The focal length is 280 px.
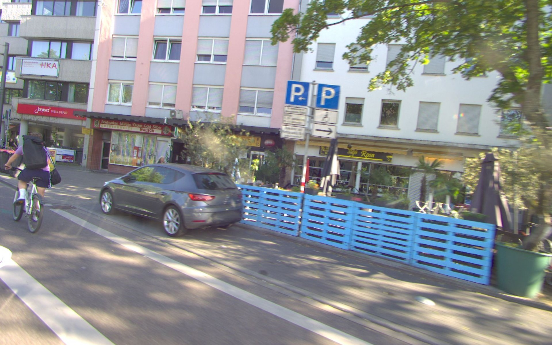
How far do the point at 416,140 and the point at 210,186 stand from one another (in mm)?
13072

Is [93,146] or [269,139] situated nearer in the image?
[269,139]

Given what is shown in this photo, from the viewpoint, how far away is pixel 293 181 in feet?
56.1

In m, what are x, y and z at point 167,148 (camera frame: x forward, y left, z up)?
(18.68, 7.21, 2.03)

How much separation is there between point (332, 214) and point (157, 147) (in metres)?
15.7

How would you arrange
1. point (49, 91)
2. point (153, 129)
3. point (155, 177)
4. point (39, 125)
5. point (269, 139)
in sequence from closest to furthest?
point (155, 177) < point (269, 139) < point (153, 129) < point (49, 91) < point (39, 125)

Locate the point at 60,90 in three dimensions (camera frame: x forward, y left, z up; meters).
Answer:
(32.00, 24.41, 9.69)

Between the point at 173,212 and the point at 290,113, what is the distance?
11.7ft

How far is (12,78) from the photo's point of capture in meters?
33.8

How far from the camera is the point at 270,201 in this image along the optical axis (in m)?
7.64

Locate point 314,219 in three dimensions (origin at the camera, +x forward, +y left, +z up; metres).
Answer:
(6.59, -0.85, -0.88)

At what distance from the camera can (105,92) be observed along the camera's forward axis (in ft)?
64.3

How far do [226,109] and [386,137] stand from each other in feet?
31.5

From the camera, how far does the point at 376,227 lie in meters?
5.83

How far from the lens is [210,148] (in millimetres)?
8243

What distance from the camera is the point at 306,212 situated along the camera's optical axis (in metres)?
6.72

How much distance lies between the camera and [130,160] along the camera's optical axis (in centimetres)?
1947

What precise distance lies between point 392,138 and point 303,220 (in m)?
9.64

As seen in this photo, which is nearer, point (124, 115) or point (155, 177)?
point (155, 177)

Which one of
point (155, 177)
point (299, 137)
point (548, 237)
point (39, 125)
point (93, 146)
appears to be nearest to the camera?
point (548, 237)

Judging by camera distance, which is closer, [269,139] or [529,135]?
[529,135]

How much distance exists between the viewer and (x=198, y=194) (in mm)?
5638

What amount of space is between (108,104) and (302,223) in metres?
18.7
